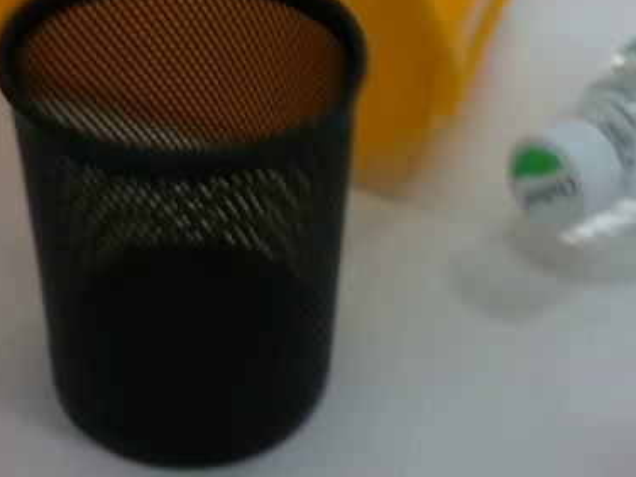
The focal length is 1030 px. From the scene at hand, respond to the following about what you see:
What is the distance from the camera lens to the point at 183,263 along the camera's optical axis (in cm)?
22.6

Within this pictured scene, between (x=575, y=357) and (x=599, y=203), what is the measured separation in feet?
0.154

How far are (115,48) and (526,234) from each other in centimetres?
15.4

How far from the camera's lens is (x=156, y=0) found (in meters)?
0.257

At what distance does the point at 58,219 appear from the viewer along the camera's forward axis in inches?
8.88

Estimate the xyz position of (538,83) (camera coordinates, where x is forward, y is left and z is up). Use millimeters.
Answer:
(411, -87, 62)

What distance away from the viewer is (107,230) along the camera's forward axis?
0.220 m

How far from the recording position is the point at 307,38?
0.831 ft

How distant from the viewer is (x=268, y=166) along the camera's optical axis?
209mm

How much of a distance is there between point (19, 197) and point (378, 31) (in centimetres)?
13.0

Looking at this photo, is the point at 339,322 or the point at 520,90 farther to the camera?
the point at 520,90

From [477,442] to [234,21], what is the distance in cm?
12.8

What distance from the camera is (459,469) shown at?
27.3 cm

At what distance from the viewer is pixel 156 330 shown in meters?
0.240

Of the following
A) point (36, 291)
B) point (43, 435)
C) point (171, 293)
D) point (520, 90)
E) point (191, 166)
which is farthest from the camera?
point (520, 90)

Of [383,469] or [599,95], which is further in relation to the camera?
[599,95]

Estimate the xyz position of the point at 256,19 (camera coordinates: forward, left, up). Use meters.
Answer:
(0.259, 0.016, 0.056)

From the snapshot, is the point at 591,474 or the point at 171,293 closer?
the point at 171,293

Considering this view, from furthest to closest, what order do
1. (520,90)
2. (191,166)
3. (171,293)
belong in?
(520,90)
(171,293)
(191,166)

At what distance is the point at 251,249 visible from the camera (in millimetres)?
229

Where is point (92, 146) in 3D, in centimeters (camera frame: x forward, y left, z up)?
(20.1, 4.5, 1.8)

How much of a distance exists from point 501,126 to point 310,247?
168 mm

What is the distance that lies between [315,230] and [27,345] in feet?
0.336
